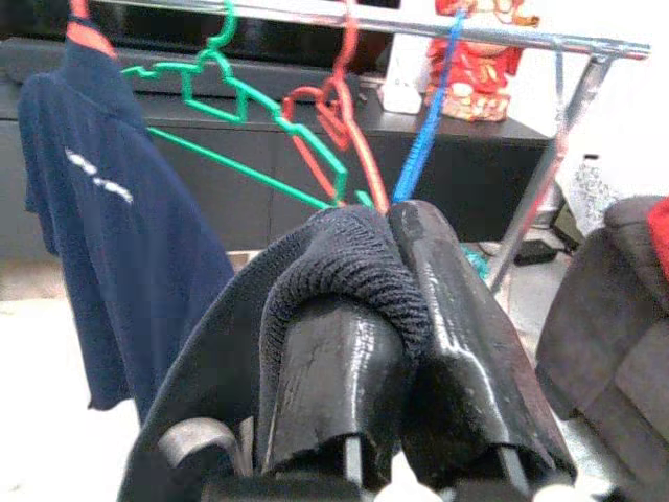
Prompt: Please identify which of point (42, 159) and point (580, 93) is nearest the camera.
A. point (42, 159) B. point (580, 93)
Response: A. point (42, 159)

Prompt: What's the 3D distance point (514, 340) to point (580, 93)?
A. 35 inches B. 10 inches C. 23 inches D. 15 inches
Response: C. 23 inches

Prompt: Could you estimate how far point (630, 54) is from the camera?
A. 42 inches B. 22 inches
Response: B. 22 inches

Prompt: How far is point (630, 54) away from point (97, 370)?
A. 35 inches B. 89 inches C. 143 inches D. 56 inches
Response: A. 35 inches

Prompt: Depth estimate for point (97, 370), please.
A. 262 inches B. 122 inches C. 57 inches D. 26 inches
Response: D. 26 inches

